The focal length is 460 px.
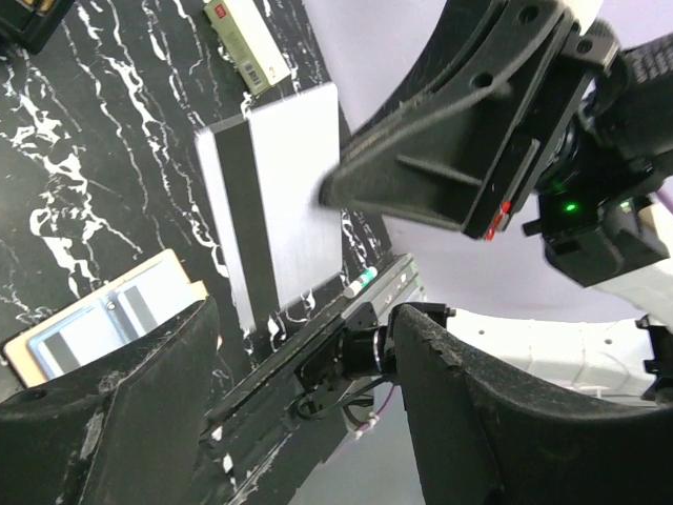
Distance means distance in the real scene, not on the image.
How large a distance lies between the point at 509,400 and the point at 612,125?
0.227 metres

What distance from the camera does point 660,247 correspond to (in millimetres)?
317

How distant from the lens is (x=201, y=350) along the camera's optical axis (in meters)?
0.129

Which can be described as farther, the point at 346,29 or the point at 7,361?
the point at 346,29

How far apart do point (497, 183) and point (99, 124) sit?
33.3 centimetres

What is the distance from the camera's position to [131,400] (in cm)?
7.9

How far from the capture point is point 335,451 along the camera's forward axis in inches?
21.63

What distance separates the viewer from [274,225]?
159mm

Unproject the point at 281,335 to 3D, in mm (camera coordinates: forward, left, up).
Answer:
(513, 63, -94)

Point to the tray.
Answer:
(8, 16)

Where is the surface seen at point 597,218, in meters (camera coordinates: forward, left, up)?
(0.287, -0.159, 0.021)

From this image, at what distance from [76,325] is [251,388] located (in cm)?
19.4

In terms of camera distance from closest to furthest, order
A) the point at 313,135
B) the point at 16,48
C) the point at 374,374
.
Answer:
the point at 313,135 → the point at 16,48 → the point at 374,374

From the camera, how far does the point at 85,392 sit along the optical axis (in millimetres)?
73

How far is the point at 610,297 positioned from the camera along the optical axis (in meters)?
0.698

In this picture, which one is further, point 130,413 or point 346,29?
point 346,29

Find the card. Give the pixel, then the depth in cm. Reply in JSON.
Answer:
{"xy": [282, 205], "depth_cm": 15.8}

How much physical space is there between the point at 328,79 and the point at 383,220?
24.8cm

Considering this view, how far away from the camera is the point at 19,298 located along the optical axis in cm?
29.7
